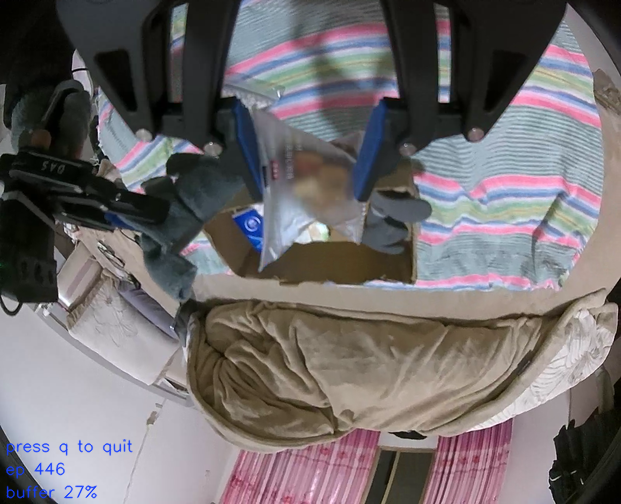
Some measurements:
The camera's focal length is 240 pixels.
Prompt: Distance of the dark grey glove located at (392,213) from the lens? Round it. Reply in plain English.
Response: Seen from the camera, the dark grey glove located at (392,213) lies at a depth of 20 cm.

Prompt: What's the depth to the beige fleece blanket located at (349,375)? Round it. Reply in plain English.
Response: The distance between the lens and the beige fleece blanket located at (349,375) is 46 cm.

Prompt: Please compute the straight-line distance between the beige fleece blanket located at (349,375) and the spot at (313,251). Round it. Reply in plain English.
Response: A straight line from the beige fleece blanket located at (349,375) to the spot at (313,251) would be 30 cm long.

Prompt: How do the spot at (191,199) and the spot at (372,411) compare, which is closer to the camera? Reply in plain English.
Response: Checking the spot at (191,199) against the spot at (372,411), the one with less depth is the spot at (191,199).

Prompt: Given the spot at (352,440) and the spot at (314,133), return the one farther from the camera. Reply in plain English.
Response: Seen from the camera, of the spot at (352,440) and the spot at (314,133) the further one is the spot at (352,440).

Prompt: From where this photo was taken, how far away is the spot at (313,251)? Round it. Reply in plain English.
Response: Seen from the camera, the spot at (313,251) lies at a depth of 33 cm.

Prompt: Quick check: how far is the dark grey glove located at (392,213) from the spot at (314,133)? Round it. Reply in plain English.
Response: The actual distance between the dark grey glove located at (392,213) and the spot at (314,133) is close to 12 cm.

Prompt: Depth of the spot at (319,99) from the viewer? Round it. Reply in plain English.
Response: The scene depth at the spot at (319,99) is 21 cm.

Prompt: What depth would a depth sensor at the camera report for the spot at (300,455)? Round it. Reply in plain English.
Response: The estimated depth of the spot at (300,455) from the camera is 201 cm.

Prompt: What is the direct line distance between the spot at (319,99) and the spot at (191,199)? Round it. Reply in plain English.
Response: From the spot at (319,99) to the spot at (191,199) it is 17 cm.

